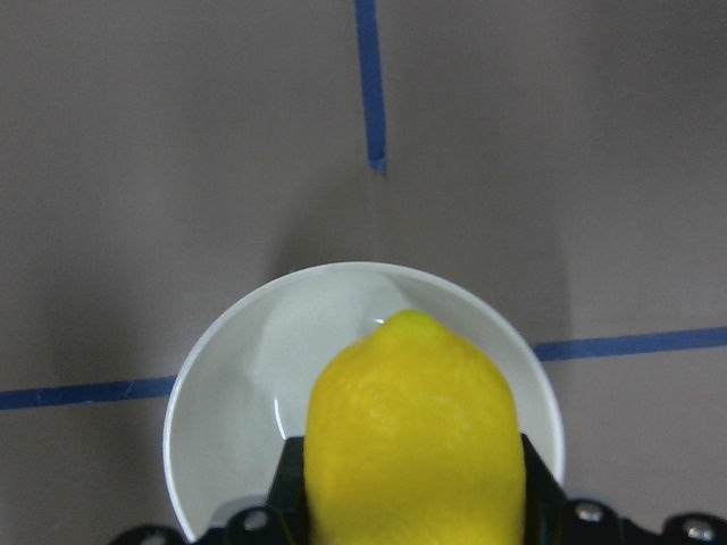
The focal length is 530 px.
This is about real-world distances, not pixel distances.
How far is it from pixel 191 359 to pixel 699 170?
0.815ft

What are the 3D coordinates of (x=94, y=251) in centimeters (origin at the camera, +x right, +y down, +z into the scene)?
(-13.6, -1.1, 26.5)

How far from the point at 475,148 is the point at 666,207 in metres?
0.098

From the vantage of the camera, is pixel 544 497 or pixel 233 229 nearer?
pixel 544 497

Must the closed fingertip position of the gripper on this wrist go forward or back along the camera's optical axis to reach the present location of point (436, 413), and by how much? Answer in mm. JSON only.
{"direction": "back", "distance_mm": 26}

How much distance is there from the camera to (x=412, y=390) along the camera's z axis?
0.447 feet

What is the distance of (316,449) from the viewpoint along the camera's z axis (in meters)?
0.140

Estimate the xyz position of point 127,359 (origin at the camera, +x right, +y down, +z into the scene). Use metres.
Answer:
(-0.123, 0.045, 0.273)

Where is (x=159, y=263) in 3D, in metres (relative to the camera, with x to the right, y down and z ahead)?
(-0.104, -0.004, 0.266)

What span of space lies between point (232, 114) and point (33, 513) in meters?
0.242

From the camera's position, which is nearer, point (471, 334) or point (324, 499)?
point (324, 499)

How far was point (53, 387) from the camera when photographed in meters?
0.276

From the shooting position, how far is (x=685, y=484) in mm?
278

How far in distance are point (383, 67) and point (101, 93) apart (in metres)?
0.136

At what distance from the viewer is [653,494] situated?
0.279 metres

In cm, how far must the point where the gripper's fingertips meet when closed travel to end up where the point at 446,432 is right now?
3.4

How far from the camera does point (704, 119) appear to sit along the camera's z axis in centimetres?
25.2

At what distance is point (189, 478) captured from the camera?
215 millimetres

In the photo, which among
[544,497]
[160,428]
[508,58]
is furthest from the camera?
[160,428]

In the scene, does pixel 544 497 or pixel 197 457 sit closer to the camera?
pixel 544 497

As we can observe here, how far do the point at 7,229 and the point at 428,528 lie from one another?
0.253m

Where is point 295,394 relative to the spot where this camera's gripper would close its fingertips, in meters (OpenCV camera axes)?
(-0.047, 0.004, 0.106)

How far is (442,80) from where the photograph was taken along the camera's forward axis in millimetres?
251

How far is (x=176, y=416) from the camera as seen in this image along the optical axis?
0.206 meters

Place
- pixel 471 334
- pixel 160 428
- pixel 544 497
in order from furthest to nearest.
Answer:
pixel 160 428 → pixel 471 334 → pixel 544 497

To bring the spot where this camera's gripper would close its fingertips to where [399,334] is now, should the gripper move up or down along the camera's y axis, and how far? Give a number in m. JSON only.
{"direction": "up", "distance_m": 0.040}

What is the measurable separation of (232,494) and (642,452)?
8.21 inches
